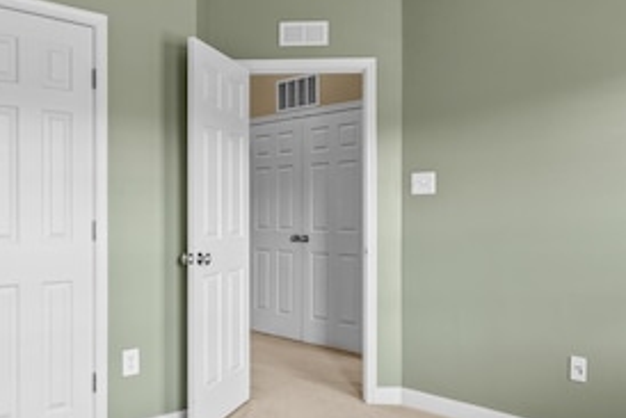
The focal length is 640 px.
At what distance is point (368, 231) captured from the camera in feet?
12.6

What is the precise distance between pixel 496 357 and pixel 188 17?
243 centimetres

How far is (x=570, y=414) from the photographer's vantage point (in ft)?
10.5

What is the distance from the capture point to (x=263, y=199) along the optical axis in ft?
20.3

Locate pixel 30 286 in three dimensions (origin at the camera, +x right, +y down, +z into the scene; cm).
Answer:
(-124, 34, 273)

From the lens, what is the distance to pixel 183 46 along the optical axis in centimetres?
334

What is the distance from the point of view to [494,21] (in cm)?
350

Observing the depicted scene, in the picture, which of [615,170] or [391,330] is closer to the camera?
[615,170]

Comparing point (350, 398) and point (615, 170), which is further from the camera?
point (350, 398)

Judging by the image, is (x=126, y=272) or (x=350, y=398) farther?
(x=350, y=398)

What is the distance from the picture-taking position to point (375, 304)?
12.6 feet

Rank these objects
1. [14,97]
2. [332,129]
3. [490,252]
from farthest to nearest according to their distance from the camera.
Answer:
1. [332,129]
2. [490,252]
3. [14,97]

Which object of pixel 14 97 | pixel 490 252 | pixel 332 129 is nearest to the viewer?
pixel 14 97

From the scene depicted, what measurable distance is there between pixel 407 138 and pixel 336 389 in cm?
165

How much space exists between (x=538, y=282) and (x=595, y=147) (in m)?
0.72

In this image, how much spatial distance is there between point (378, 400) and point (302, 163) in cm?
261

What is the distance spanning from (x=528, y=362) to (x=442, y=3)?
2000 mm

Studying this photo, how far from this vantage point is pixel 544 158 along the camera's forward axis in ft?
10.9

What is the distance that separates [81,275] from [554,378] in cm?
236

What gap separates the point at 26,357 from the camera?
8.87ft

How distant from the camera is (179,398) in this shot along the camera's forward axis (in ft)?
10.7

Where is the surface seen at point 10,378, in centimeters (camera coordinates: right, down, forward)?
(-130, 72, 265)

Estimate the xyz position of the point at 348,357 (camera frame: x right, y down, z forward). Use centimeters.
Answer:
(26, 119, 511)
